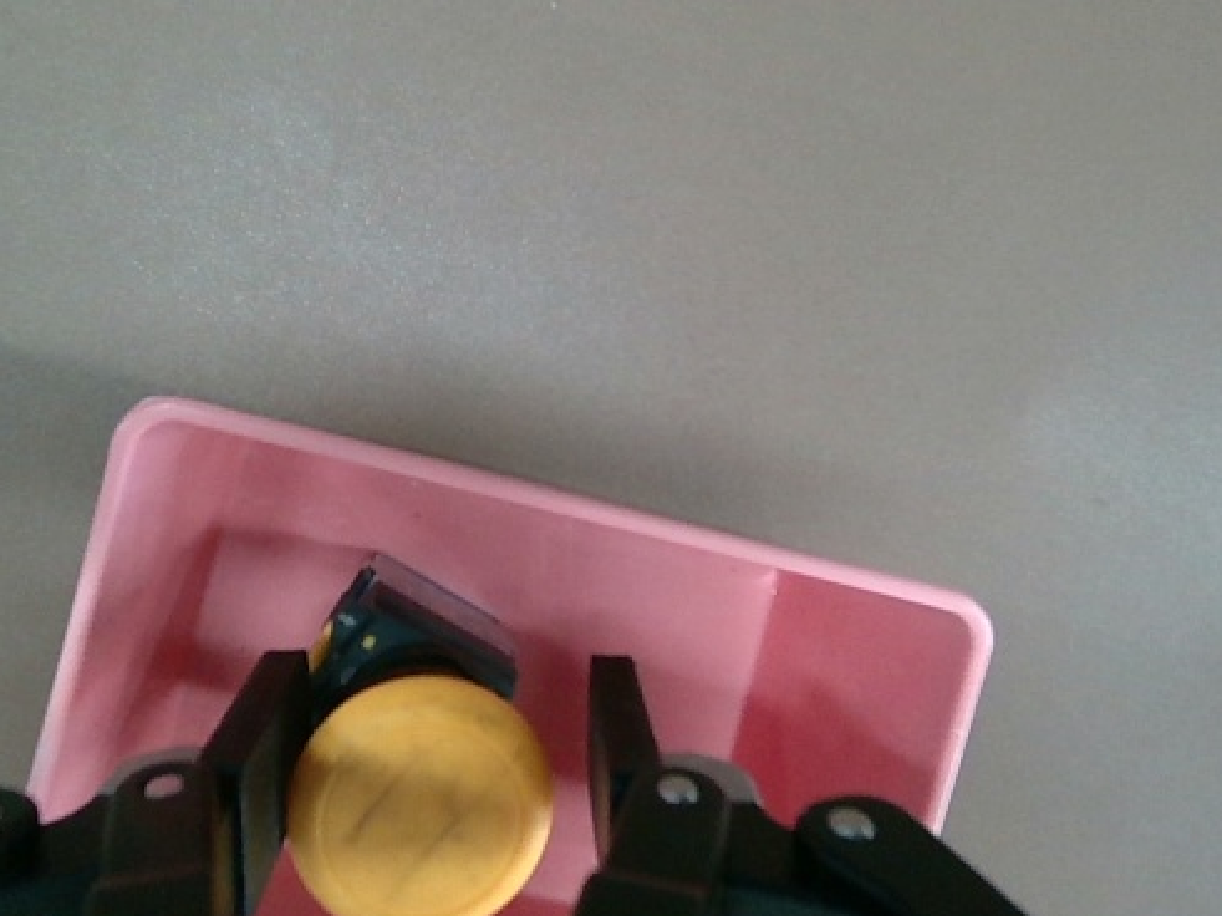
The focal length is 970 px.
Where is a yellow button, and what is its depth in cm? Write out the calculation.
Location: (421, 785)
Endpoints: (289, 807), (551, 807)
Apparent size = 551 - 289 = 262 px
Physical size: about 3.9 cm
Distance from the camera = focal length * physical size / apparent size = 970 * 3.9 / 262 = 14.4 cm
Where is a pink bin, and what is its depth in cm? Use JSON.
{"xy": [830, 678], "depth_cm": 19.6}
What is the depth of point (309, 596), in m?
0.212
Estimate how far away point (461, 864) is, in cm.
14.1
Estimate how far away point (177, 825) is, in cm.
10.9
